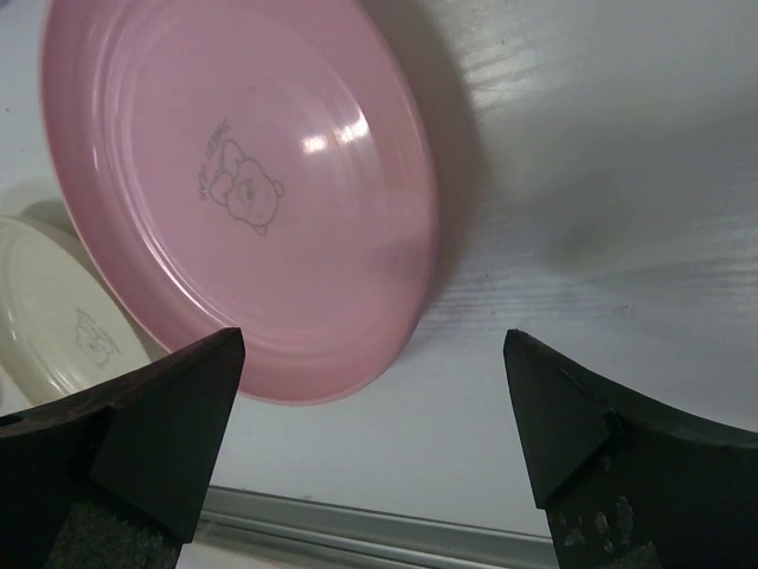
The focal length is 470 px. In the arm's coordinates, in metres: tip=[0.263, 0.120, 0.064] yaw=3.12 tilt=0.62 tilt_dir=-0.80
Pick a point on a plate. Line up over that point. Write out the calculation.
Plate: at (241, 153)
Going straight down, the gripper lands at: (415, 297)
Gap right in the image ≈ -0.089 m
Gap up in the image ≈ 0.045 m
Image right, in the arm's axes = (cos(yaw), sin(yaw)) = (cos(3.12), sin(3.12)) = (-1.000, 0.022)
Image up, in the arm's axes = (-sin(yaw), cos(yaw)) = (-0.022, -1.000)
Move = gap right × image right + gap up × image up = -0.089 × (-1.000, 0.022) + 0.045 × (-0.022, -1.000) = (0.088, -0.047) m
Goal = tip + move = (0.263, 0.120) + (0.088, -0.047) = (0.351, 0.073) m
Distance to move = √(0.088² + (-0.047)²) = 0.100 m
Lined up before moving (within 0.02 m)? 0.100 ≥ 0.02, so no
